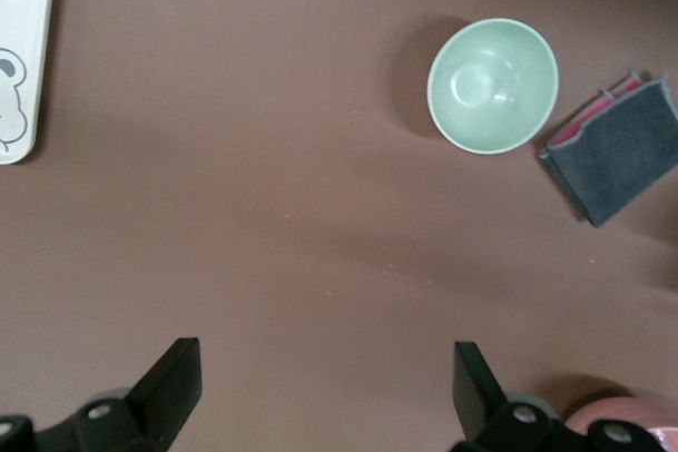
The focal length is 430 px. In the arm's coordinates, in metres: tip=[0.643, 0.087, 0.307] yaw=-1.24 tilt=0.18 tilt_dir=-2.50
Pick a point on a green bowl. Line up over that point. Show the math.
Green bowl: at (493, 86)
Spot straight below the gripper: (329, 169)
Gap right in the picture ≈ 0.166 m
Gap up in the picture ≈ 0.085 m
Picture right, in the arm's axes = (cos(yaw), sin(yaw)) = (cos(-1.24), sin(-1.24)) = (0.325, -0.946)
Picture up, in the arm's axes = (-sin(yaw), cos(yaw)) = (0.946, 0.325)
Move = gap right * picture right + gap up * picture up = 0.166 * (0.325, -0.946) + 0.085 * (0.946, 0.325) = (0.134, -0.129) m
Target = tip + move = (0.643, 0.087) + (0.134, -0.129) = (0.777, -0.042) m
Distance to move = sqrt(0.134^2 + (-0.129)^2) = 0.186 m
Lined up already (within 0.02 m)? 0.186 >= 0.02, so no
